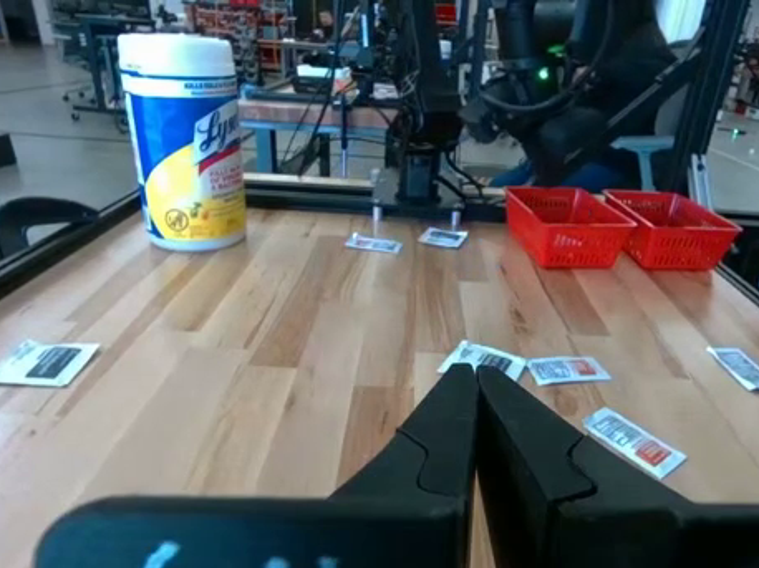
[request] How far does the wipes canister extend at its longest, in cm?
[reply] About 21.0 cm.
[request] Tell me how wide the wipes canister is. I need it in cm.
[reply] Around 10.5 cm across.
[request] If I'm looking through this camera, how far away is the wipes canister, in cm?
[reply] The depth is 50.1 cm.
